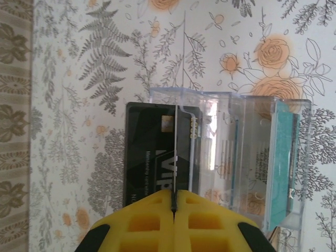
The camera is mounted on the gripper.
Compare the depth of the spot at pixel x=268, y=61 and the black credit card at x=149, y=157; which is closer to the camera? It looks like the black credit card at x=149, y=157 is nearer.
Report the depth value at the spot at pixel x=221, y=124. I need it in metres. Somewhere near 0.209 m.
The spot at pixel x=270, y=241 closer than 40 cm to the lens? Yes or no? yes
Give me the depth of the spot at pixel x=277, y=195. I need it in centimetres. The depth is 14.9 cm.
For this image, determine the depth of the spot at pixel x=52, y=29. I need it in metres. Depth: 0.335 m.
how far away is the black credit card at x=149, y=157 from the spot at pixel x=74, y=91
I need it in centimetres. The distance is about 23.8 cm.
